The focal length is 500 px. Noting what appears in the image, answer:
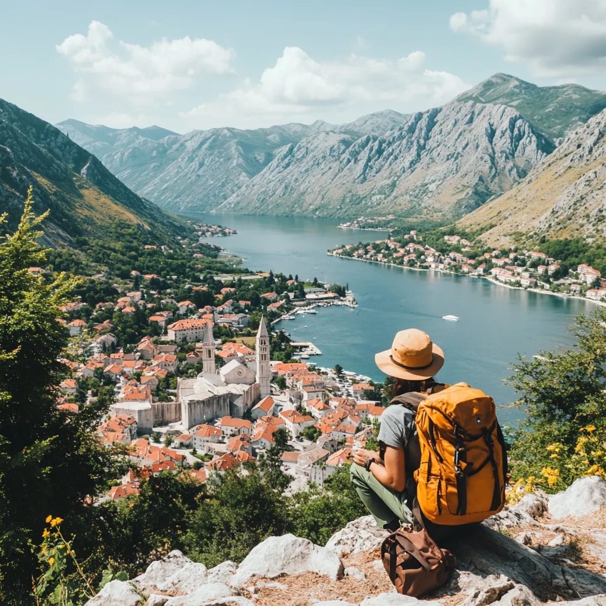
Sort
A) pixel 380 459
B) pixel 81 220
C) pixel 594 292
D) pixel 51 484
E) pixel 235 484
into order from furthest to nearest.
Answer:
pixel 81 220 > pixel 594 292 > pixel 235 484 > pixel 51 484 > pixel 380 459

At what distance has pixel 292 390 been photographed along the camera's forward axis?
3144 cm

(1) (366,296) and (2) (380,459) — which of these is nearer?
(2) (380,459)

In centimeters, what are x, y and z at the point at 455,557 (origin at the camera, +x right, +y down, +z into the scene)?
(85, 141, 279)

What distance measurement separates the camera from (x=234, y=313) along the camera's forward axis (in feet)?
180

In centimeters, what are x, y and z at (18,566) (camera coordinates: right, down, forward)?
(-250, 231, 441)

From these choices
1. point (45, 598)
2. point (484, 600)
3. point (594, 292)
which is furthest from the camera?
point (594, 292)

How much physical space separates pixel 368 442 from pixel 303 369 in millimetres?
23700

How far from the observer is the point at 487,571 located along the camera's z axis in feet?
8.78

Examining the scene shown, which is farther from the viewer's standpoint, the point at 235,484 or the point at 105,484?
the point at 235,484

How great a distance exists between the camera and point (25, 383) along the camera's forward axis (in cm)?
529

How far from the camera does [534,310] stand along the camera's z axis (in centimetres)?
5131

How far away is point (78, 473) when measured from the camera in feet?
18.4

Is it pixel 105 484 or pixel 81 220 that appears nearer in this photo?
pixel 105 484

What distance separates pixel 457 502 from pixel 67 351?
4.83 meters

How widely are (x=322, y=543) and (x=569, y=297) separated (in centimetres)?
5884

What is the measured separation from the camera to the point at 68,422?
5.98 m

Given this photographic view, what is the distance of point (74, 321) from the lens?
43.4 m

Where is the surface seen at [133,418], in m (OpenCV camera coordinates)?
(-8.45, 5.77, 25.05)

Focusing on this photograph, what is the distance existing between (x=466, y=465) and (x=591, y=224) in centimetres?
8062

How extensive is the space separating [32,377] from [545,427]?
6.86 metres

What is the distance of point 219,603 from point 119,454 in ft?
13.1

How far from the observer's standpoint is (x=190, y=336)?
45875 mm
